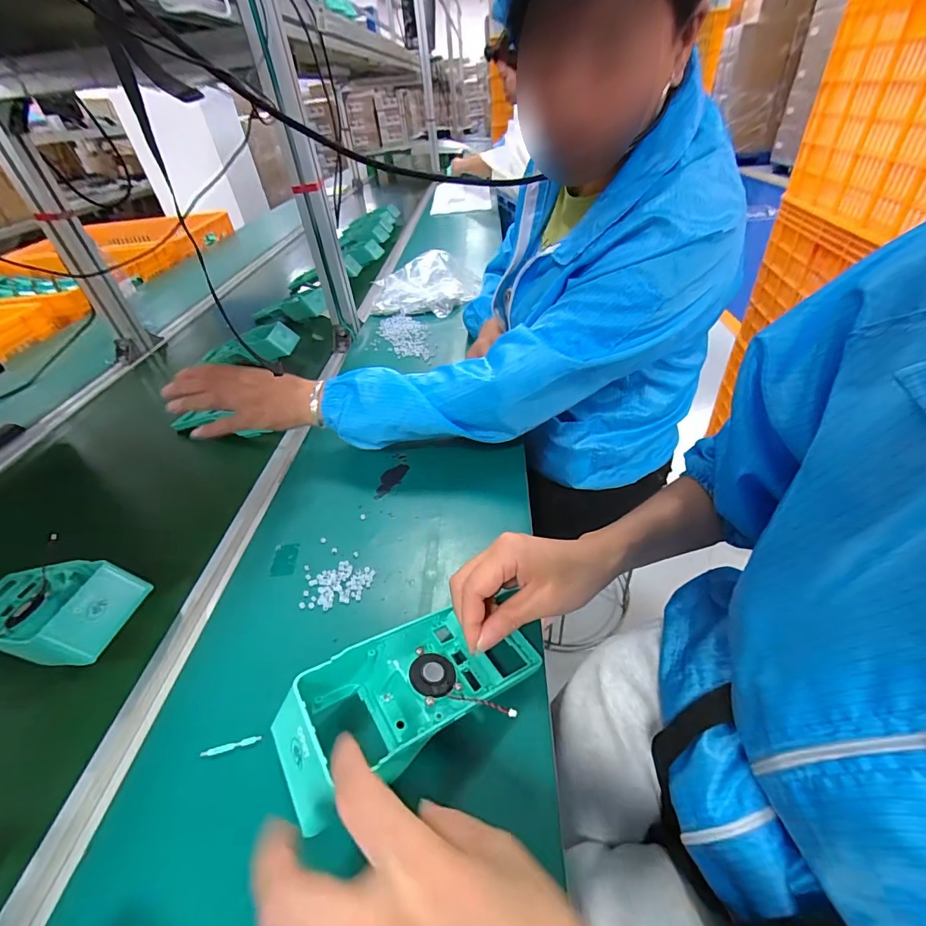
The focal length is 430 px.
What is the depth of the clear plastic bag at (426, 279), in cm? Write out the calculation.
Edge pixels: (377, 316), (463, 262)
Actual size ≈ 22.8 cm
Size in pixels = √((463 - 377)² + (316 - 262)²) = 102 px
Depth = focal length · actual size / size in pixels = 430 · 22.8 / 102 = 96.1 cm
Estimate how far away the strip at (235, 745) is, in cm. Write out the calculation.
Edge pixels: (200, 756), (262, 738)
Actual size ≈ 4.7 cm
Size in pixels = √((262 - 200)² + (756 - 738)²) = 65 px
Depth = focal length · actual size / size in pixels = 430 · 4.7 / 65 = 31.1 cm
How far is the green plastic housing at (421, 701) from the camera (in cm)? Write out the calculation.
Edge pixels: (290, 798), (523, 634)
Actual size ≈ 20.5 cm
Size in pixels = √((523 - 290)² + (798 - 634)²) = 285 px
Depth = focal length · actual size / size in pixels = 430 · 20.5 / 285 = 30.9 cm
